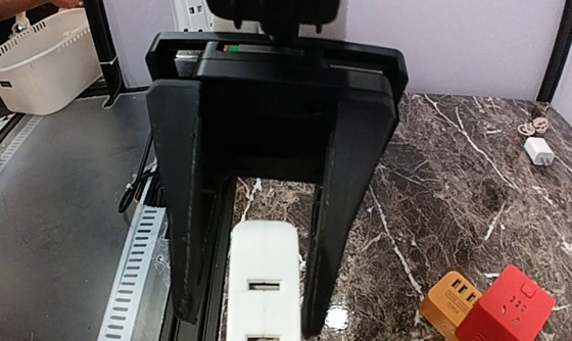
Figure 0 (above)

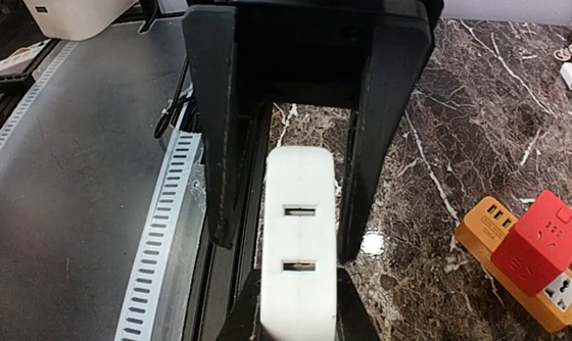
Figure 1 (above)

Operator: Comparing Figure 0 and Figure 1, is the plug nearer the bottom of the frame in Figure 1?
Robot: no
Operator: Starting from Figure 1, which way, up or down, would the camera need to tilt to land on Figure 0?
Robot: up
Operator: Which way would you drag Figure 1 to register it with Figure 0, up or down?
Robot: down
